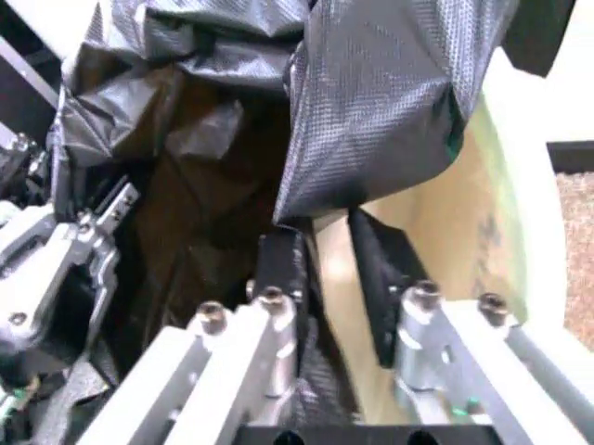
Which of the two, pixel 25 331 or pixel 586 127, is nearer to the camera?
pixel 25 331

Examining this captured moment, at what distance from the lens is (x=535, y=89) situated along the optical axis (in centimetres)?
37.7

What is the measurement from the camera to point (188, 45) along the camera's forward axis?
13.6 cm

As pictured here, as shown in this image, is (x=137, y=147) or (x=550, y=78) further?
(x=550, y=78)

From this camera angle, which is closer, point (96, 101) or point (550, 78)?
point (96, 101)

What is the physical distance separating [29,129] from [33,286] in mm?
1010

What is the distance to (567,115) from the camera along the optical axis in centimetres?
38.4

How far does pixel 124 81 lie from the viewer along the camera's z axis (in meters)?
0.156

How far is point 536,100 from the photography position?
1.262 feet

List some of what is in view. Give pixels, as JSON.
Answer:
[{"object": "bag", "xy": [371, 102]}]

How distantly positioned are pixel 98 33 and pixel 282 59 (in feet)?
0.309

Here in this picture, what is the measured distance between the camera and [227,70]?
132 millimetres

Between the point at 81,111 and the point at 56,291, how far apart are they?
0.240ft

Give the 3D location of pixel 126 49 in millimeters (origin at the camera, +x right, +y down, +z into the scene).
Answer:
(-78, -62, 142)

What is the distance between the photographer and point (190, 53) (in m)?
0.138

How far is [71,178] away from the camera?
6.70 inches

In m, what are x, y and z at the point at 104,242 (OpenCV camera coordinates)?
(-0.113, 0.008, 0.180)

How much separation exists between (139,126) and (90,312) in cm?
8.9
